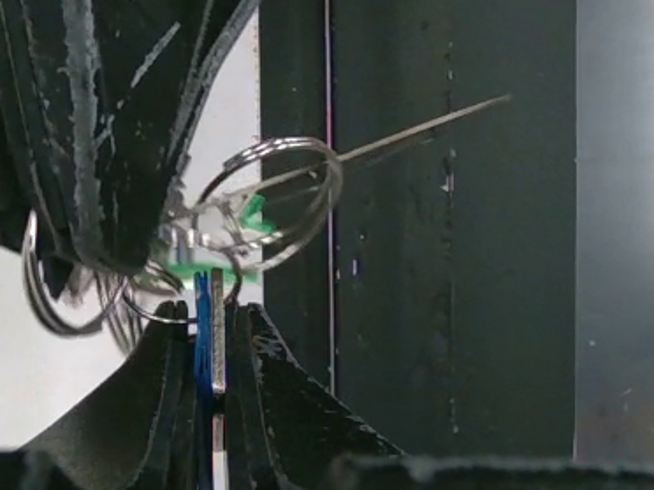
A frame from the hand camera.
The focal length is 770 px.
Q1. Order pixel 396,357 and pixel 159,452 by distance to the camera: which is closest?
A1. pixel 159,452

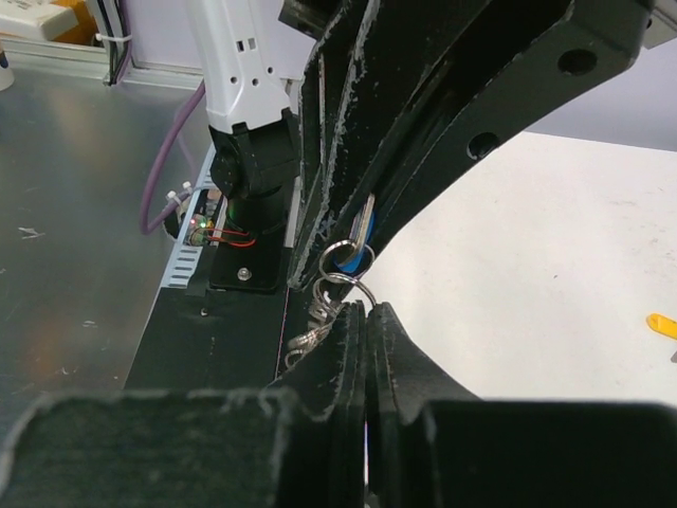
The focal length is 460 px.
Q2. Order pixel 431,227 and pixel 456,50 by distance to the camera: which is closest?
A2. pixel 456,50

